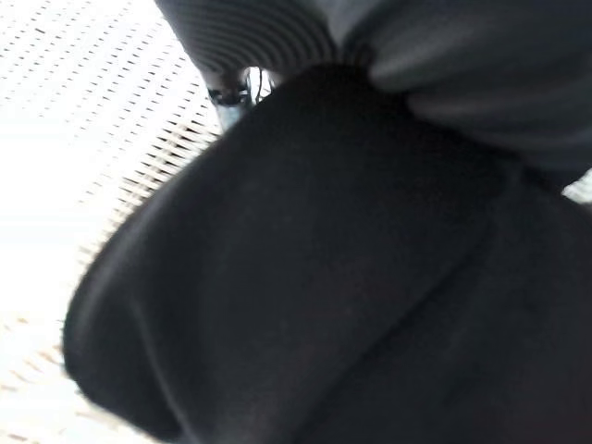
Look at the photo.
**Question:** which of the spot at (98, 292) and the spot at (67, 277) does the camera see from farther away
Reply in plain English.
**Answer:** The spot at (67, 277) is the farther one.

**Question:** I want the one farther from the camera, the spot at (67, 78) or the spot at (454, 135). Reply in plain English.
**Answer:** Looks like the spot at (67, 78).

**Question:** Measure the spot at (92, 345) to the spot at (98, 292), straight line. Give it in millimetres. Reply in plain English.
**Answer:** I get 12 millimeters.

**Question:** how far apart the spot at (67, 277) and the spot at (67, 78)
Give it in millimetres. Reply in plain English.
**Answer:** I'd say 109 millimeters.

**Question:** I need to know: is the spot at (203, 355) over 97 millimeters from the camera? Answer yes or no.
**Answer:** No.

